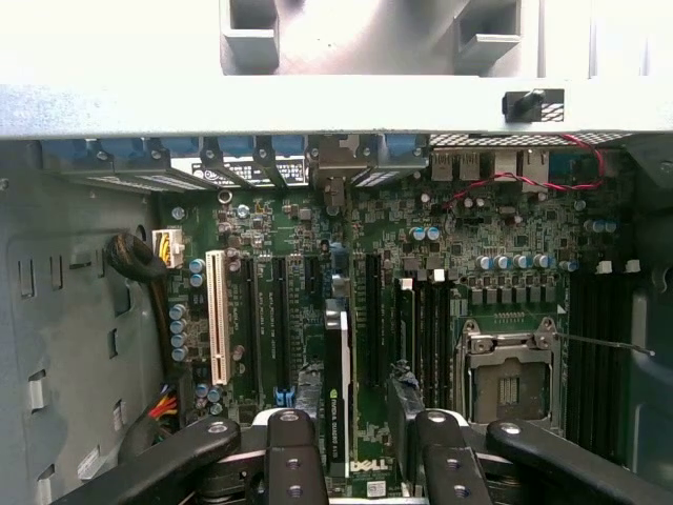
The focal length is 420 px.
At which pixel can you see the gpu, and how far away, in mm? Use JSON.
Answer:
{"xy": [334, 395], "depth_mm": 204}

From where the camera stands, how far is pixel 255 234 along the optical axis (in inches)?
10.69

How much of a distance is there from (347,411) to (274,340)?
85 mm

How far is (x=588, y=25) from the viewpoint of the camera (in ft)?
0.963

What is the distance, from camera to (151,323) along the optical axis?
26.3cm

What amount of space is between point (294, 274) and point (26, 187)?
0.156 metres

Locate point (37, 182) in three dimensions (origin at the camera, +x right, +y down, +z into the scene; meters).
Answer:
(-0.114, -0.029, 0.157)

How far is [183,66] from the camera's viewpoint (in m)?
0.277

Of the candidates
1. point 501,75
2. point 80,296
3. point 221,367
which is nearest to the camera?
point 80,296

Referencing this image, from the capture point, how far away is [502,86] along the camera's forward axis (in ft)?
0.407

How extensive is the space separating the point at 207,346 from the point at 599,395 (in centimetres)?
27.8

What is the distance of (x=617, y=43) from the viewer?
29.6 centimetres

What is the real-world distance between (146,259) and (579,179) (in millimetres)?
283

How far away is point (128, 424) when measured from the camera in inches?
8.89

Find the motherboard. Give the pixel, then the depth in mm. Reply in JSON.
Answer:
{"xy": [463, 227], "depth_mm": 279}

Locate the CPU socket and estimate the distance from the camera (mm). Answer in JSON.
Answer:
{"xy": [511, 384], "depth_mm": 289}

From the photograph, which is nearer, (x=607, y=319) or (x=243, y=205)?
(x=243, y=205)

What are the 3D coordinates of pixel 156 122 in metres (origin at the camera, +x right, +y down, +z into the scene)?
(-0.052, -0.039, 0.119)

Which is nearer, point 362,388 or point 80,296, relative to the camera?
point 80,296

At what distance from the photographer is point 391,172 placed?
18.4 cm
